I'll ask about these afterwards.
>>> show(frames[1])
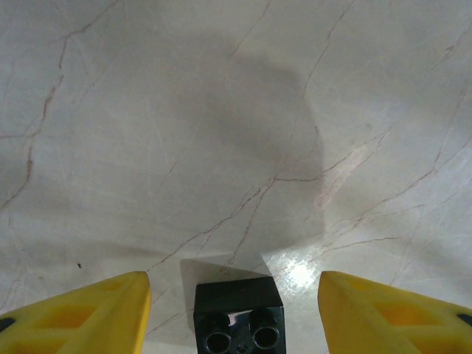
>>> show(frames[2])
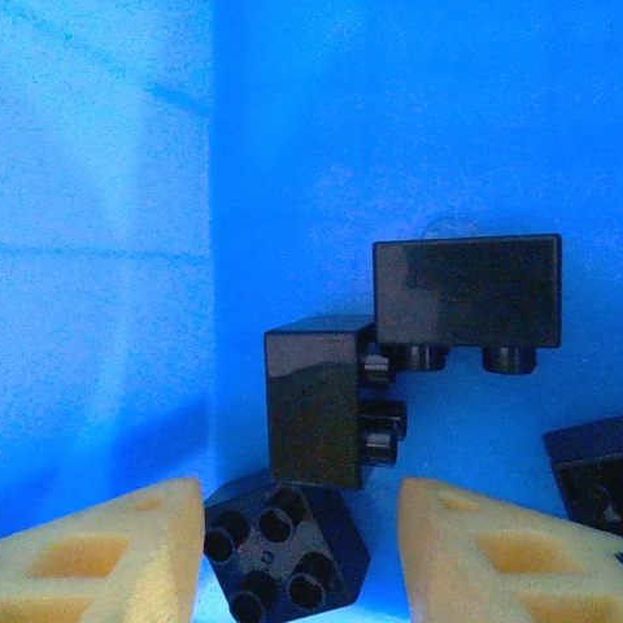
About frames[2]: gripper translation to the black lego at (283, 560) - left 3 millimeters, down 32 millimeters, forward 14 millimeters
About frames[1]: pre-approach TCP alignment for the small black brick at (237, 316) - right 1 millimeter, down 14 millimeters
